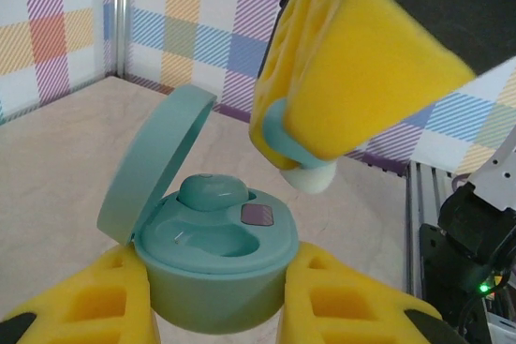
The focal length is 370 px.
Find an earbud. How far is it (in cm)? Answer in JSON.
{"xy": [203, 192], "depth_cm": 10.1}
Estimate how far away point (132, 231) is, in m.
0.088
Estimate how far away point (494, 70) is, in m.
0.647
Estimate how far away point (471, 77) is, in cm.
7.6
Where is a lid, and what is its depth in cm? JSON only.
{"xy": [159, 149], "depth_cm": 8.3}
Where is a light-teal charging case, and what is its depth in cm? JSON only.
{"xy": [215, 244], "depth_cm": 9.3}
